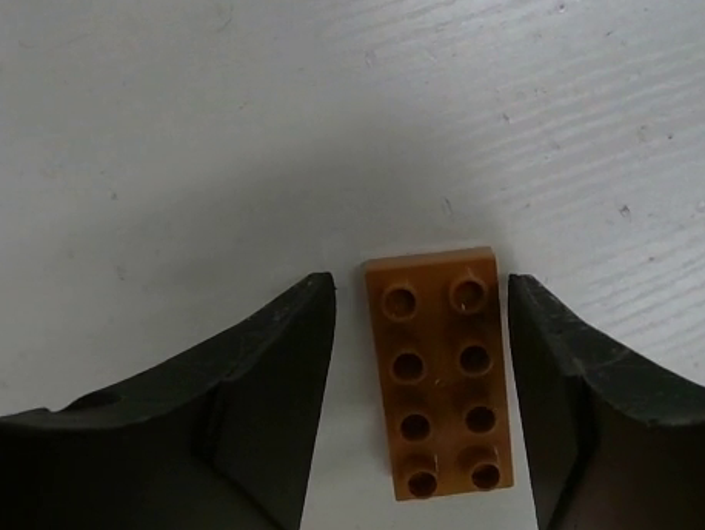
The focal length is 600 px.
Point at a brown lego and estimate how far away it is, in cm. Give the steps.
Pixel: (437, 375)
Edges: (428, 254), (459, 493)
Apparent span = √((459 - 428)² + (493 - 254)²) = 241 px
Physical span ≈ 6.4 cm
Depth = focal length × physical span / apparent span = 600 × 6.4 / 241 = 15.9 cm
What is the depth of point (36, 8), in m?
0.134
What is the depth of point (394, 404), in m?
0.151
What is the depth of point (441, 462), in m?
0.154
